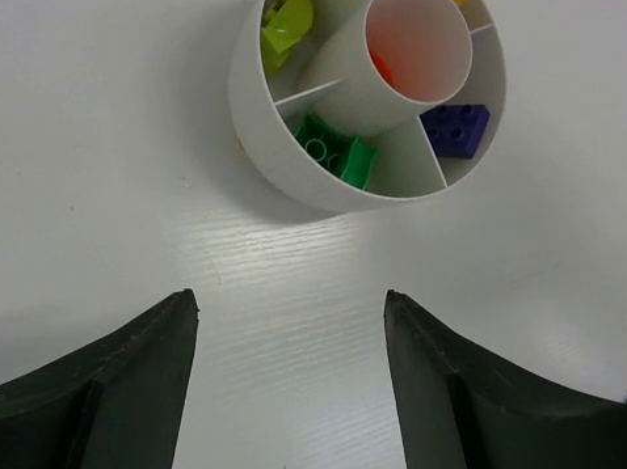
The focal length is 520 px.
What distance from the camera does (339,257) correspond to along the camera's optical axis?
352 millimetres

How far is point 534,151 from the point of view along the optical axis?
42.4 centimetres

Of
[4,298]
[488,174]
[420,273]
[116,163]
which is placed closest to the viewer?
[4,298]

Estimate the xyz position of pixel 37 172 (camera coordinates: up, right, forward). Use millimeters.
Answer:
(35, -156, 289)

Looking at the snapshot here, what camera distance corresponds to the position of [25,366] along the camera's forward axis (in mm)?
279

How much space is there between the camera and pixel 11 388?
0.081 meters

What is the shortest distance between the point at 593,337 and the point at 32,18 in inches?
18.63

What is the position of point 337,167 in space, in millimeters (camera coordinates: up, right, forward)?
(39, 14, 299)

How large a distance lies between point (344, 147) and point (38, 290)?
0.629 feet

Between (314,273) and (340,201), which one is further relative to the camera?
(314,273)

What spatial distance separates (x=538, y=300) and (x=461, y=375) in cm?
36.7

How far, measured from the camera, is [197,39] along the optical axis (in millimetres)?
327

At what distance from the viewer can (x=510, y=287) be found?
404mm

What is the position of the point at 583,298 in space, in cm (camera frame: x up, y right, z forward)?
(-5.4, 22.8, 43.2)

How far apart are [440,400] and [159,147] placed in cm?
26.6

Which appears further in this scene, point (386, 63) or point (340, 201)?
point (386, 63)

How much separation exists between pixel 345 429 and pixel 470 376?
0.282 meters

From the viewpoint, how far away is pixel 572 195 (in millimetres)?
436

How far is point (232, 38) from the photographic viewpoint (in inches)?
13.24

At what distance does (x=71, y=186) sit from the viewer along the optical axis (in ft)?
0.966

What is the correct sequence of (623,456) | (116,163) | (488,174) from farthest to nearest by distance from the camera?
1. (488,174)
2. (116,163)
3. (623,456)

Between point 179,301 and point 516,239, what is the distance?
0.338 meters

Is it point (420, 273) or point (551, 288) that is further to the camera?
point (551, 288)
